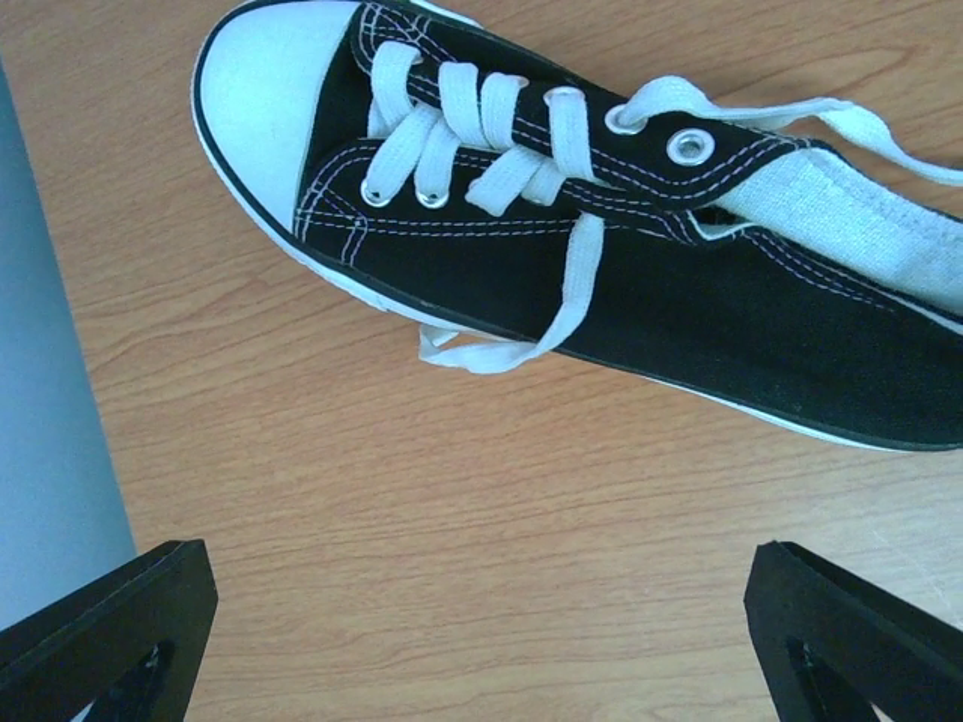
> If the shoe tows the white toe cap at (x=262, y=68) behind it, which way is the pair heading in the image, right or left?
right
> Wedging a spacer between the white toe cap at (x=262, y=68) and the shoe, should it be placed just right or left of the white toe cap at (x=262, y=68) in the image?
right
